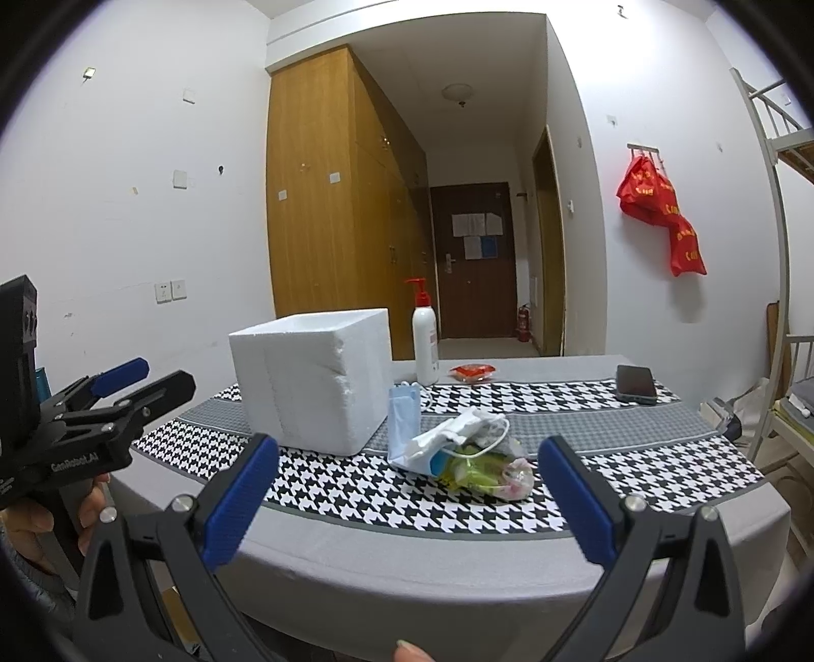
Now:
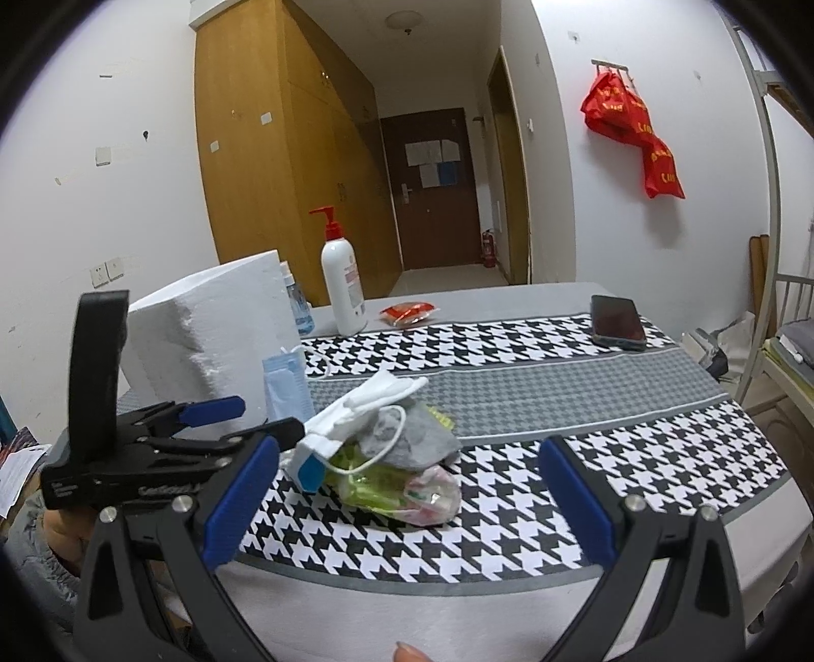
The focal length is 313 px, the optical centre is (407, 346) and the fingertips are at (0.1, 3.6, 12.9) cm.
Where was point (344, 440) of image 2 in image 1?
[468, 437]
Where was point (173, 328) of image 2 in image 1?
[323, 354]
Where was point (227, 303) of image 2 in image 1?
[357, 343]
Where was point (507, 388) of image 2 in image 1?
[555, 426]
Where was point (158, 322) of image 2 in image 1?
[306, 347]
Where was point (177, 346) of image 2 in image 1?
[322, 368]
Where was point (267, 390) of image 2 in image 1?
[393, 410]
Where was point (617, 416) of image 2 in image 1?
[632, 445]
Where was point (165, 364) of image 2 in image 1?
[297, 380]
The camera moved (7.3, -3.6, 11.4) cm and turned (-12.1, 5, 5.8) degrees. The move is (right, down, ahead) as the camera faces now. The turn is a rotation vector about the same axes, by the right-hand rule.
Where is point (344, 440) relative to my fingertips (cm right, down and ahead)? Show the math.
Same point in image 1: (468, 437)
Lens distortion: small
With the camera's turn undone = (468, 437) rotated by (12.1, -5, -5.8) degrees = (444, 363)
Parallax in x = 444 - 344 = 100 px
Pixels from centre = 444 - 407 = 37 px
Depth = (focal length * move right - pixels from centre * move ahead) / parallax = (313 * 7.3 - 37 * 11.4) / 100 = (2284.9 - 421.8) / 100 = 1863.1 / 100 = 18.6 cm
Right of the camera: about -3.9 cm
Down from the camera: about 5.9 cm
From the fingertips = (right, down, depth) - fingertips = (-3.9, 5.9, 18.6) - (0.1, 3.6, 12.9) = (-4.0, 2.3, 5.7) cm
Would closing now pinch that exact spot? no
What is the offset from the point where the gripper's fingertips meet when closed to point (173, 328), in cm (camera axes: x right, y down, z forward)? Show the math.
Same point in image 1: (323, 354)
Lens distortion: too large to triangulate
Estimated depth: about 20.8 cm
Right of the camera: about -19.7 cm
Down from the camera: about -1.5 cm
From the fingertips = (right, down, depth) - fingertips = (-19.7, -1.5, 20.8) - (0.1, 3.6, 12.9) = (-19.8, -5.1, 7.9) cm
Would closing now pinch that exact spot? no
